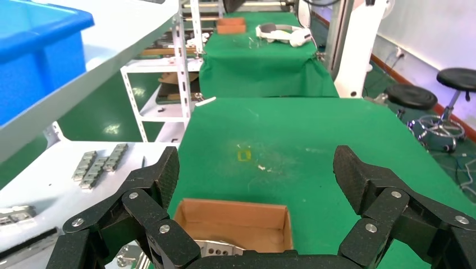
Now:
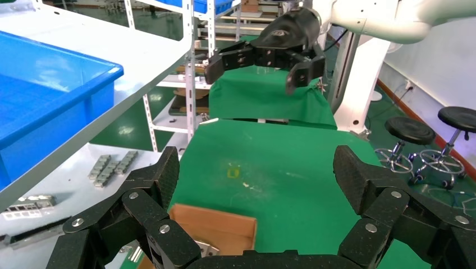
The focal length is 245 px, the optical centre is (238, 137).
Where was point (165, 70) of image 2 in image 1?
[150, 33]
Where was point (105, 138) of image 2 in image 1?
[89, 136]
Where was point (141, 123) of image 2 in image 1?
[126, 116]
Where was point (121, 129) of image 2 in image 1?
[106, 125]
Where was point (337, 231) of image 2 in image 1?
hidden
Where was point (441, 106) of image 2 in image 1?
[436, 70]
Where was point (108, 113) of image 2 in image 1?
[80, 80]
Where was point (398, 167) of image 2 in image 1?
hidden
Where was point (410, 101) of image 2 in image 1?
[402, 68]
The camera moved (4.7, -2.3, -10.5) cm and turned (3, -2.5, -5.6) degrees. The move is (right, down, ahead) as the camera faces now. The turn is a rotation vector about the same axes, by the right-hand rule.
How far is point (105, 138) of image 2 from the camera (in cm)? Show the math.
Same point in image 1: (89, 136)
Lens distortion: small
Corrected for the turn = (89, 136) rotated by (-3, 2.5, 5.6) degrees = (103, 135)
Shift in y = 135 − 138 = -3 px, too small to triangulate
Depth ≈ 216.0 cm
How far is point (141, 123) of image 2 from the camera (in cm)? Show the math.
Same point in image 1: (126, 116)
Lens distortion: small
Corrected for the turn = (126, 116) rotated by (-3, 2.5, 5.6) degrees = (141, 119)
Shift in y = 119 − 123 = -4 px, too small to triangulate
Depth ≈ 239.9 cm
